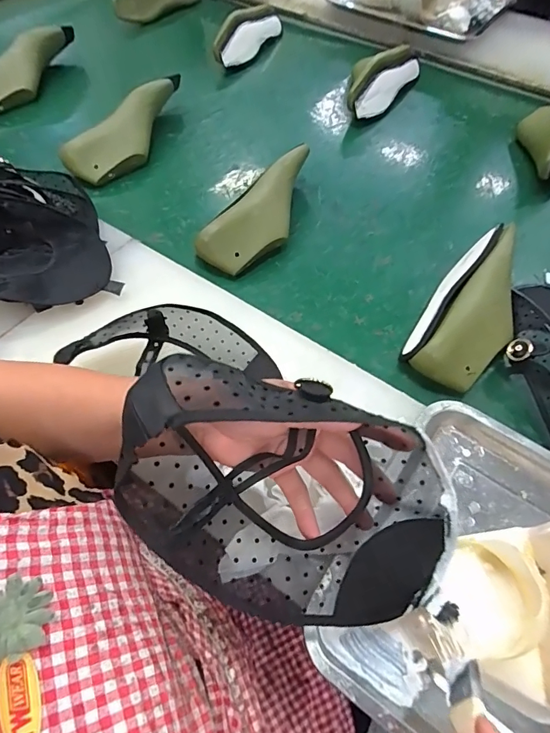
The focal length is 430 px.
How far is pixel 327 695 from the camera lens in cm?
54.6

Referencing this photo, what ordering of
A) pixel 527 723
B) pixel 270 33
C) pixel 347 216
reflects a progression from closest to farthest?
pixel 527 723
pixel 347 216
pixel 270 33

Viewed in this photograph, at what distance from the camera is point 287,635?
22.82 inches

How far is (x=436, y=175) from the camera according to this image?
0.79m

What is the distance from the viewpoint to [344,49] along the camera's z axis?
3.555ft

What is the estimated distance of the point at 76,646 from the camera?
0.22 m

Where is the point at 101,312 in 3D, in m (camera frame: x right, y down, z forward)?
(-0.226, -0.070, 0.562)

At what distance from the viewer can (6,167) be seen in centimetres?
63.2

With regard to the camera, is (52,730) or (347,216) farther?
(347,216)

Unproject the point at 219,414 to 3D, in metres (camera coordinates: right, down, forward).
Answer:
(-0.032, 0.028, 0.250)

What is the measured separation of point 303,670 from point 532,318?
54.3 centimetres

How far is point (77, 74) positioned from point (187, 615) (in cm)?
124.1

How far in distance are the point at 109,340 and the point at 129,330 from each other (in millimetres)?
27

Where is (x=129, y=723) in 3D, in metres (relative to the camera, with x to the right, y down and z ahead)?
(-0.074, 0.181, 0.219)

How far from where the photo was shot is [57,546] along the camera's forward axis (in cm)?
24.6

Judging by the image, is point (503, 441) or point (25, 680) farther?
point (503, 441)

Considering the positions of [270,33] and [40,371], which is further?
[270,33]

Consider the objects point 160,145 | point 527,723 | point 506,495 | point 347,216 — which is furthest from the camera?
point 160,145

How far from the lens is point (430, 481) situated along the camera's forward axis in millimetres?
294

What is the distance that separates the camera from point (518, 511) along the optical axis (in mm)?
426

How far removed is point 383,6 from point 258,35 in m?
0.31

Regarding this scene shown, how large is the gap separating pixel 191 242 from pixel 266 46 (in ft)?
2.44

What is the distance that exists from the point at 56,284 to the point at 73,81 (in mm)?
777
